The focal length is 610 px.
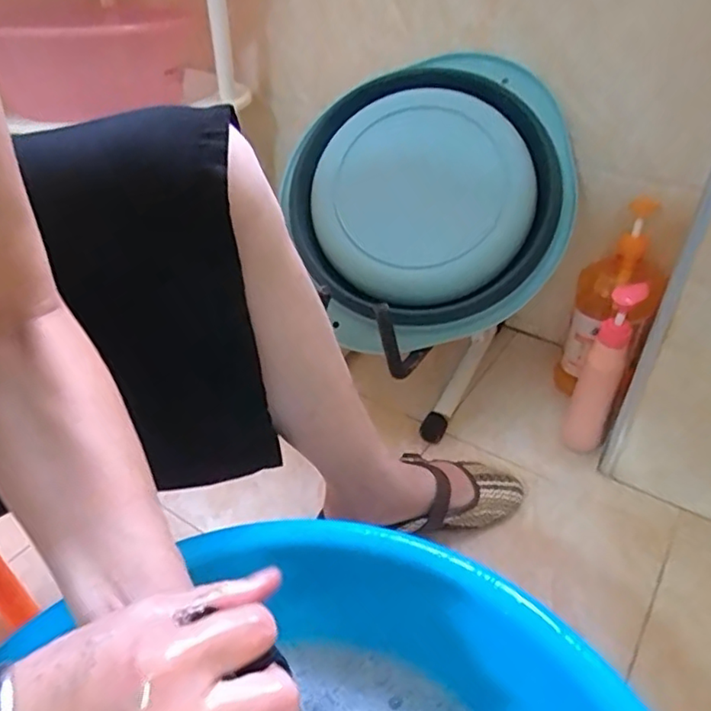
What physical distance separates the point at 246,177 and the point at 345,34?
620 mm

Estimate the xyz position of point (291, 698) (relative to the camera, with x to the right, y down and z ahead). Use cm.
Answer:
(-2.6, 13.8, 24.5)

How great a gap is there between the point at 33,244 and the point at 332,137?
55.6 cm

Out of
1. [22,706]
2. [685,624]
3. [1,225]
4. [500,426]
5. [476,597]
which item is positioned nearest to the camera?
[22,706]

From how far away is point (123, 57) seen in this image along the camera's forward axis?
39.21 inches

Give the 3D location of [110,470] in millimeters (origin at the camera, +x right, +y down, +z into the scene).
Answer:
(-128, 60, 318)

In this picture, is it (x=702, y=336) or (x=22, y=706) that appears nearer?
(x=22, y=706)

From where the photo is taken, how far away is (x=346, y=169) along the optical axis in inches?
31.05

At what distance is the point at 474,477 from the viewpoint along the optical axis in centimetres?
71.7

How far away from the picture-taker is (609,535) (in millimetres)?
686

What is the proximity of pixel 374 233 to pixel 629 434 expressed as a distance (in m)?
0.392

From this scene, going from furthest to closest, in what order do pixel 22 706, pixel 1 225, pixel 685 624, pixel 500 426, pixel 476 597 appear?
1. pixel 500 426
2. pixel 685 624
3. pixel 476 597
4. pixel 1 225
5. pixel 22 706

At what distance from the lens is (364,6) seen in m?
0.875

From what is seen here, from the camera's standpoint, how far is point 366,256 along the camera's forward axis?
0.751 metres

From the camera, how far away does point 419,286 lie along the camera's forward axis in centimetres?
75.4

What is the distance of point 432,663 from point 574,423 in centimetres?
39.8

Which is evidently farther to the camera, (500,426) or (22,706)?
(500,426)

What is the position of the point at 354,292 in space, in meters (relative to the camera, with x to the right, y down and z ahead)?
(-0.001, -0.079, 0.761)

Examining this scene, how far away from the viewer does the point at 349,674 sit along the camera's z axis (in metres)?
0.520

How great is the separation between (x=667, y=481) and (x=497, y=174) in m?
0.421

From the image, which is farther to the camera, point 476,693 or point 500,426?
point 500,426

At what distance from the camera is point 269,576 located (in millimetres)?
302

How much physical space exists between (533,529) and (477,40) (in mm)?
636
